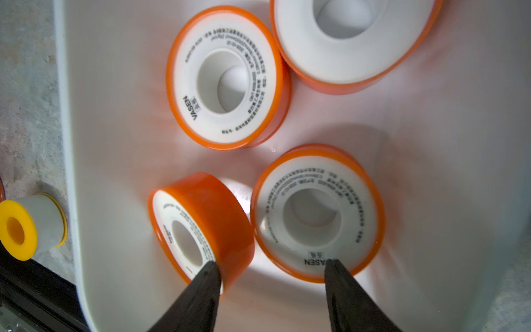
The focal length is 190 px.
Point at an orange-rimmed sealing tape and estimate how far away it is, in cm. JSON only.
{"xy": [200, 222], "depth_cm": 8.6}
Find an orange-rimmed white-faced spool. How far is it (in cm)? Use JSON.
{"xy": [227, 66], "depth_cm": 11.1}
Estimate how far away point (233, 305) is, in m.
0.127
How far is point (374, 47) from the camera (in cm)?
8.2
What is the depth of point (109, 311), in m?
0.099
